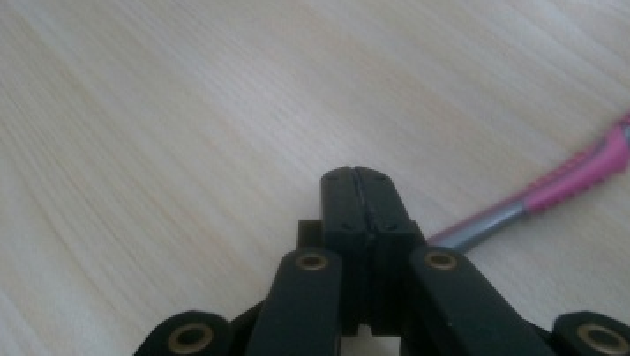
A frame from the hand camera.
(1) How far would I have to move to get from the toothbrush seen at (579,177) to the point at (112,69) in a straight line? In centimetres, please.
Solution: 16.8 cm
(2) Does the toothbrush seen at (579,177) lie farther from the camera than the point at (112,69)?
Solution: No
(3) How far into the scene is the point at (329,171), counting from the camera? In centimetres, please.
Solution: 12.7 cm
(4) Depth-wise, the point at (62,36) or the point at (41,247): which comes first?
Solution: The point at (41,247)
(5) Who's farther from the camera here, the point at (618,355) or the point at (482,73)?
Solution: The point at (482,73)
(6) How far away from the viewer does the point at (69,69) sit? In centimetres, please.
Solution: 14.7 cm
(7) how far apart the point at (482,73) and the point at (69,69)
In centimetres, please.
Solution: 15.6 cm
